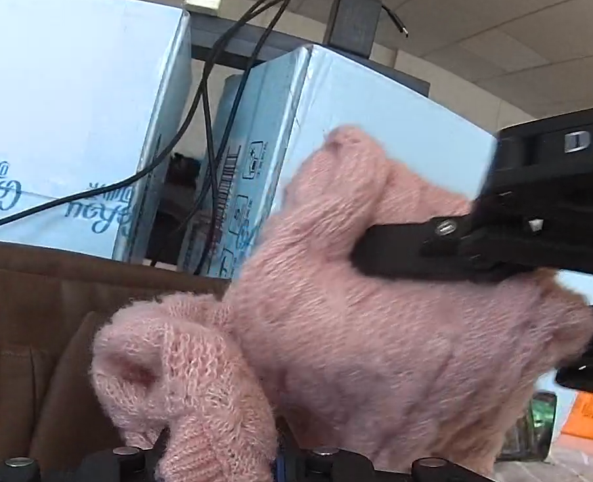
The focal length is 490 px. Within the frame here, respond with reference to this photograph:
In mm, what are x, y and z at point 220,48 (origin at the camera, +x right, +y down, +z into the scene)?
(-51, -141, 337)

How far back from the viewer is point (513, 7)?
250.0cm

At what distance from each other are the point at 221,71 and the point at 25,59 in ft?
0.453

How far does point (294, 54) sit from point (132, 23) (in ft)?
0.338

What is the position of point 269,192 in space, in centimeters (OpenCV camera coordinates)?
(-1.6, -3.0, 29.7)

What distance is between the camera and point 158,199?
0.337 metres

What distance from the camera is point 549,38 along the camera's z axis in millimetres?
2649

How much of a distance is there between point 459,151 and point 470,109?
398.3cm

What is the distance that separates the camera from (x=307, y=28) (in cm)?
360.9

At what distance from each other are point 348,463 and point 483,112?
4353 mm

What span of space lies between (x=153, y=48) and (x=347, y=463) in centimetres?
26.2

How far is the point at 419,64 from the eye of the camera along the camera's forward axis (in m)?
3.798

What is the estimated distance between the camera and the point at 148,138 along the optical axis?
0.277m

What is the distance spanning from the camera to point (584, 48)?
100.52 inches

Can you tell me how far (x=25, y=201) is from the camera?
266 mm

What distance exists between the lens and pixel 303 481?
9.1 centimetres

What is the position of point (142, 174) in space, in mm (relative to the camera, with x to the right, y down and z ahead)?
(-89, -41, 277)
